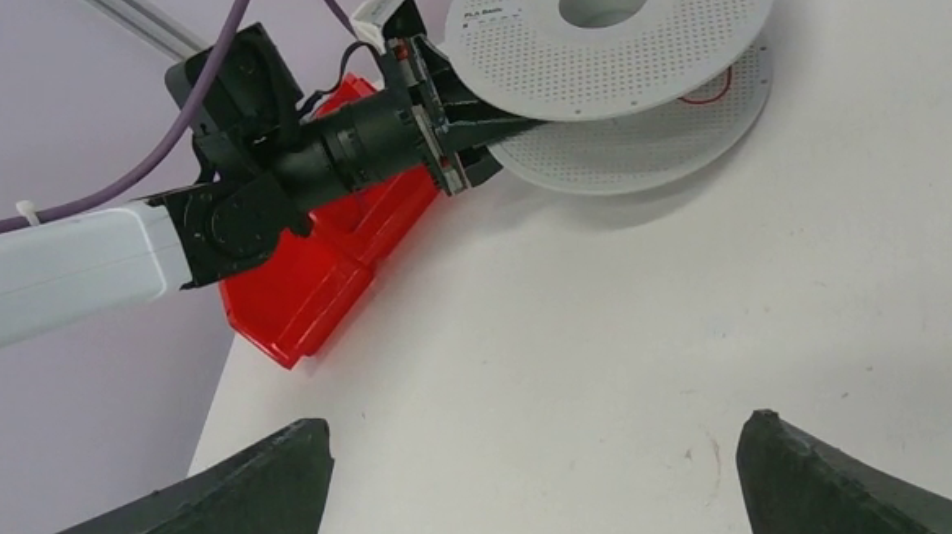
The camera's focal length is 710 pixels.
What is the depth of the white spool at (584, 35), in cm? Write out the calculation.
Physical size ≈ 18.6 cm
Edges: (447, 35), (757, 35)
Size in the image = 757 - 447 = 310 px
Depth = focal length · physical size / size in the image = 710 · 18.6 / 310 = 42.6 cm
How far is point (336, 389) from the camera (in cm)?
62.7
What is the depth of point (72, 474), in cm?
74.4
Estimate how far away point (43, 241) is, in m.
0.369
